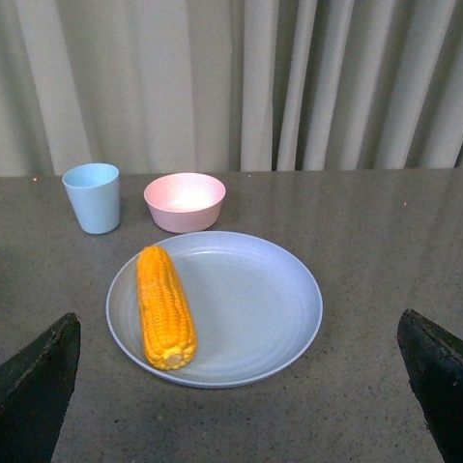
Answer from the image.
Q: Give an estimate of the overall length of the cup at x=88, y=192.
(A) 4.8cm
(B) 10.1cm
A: (B)
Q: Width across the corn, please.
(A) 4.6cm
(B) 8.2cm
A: (A)
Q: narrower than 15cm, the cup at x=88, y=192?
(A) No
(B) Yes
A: (B)
